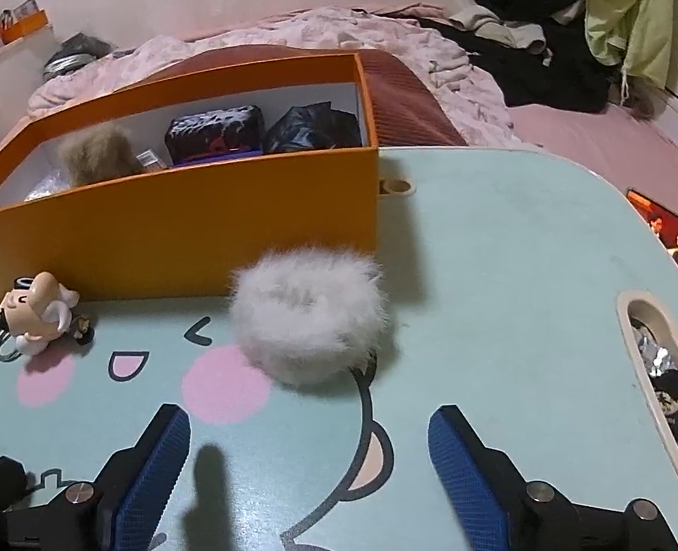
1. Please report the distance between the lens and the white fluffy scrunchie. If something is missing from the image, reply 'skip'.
12.6 cm
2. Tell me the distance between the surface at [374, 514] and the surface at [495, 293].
10.2 cm
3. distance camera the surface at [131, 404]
13.0 cm
